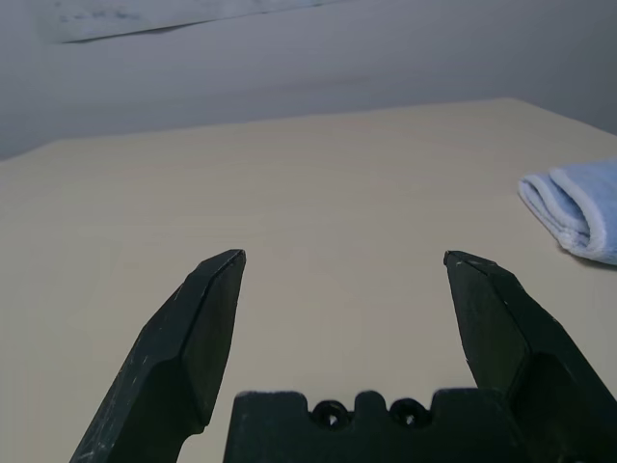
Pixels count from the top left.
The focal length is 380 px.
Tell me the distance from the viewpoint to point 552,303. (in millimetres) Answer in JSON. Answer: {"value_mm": 238}
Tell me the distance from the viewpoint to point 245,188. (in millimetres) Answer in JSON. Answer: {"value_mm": 491}
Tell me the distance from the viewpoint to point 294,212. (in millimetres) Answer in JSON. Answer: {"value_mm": 405}
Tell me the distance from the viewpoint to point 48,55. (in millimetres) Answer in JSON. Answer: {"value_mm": 973}
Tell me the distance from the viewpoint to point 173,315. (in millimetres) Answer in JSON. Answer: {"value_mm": 88}
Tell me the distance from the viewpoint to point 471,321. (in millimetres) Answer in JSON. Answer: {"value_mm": 104}
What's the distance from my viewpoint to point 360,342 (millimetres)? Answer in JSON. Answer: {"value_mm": 223}
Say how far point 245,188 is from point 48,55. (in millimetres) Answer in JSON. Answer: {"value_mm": 856}
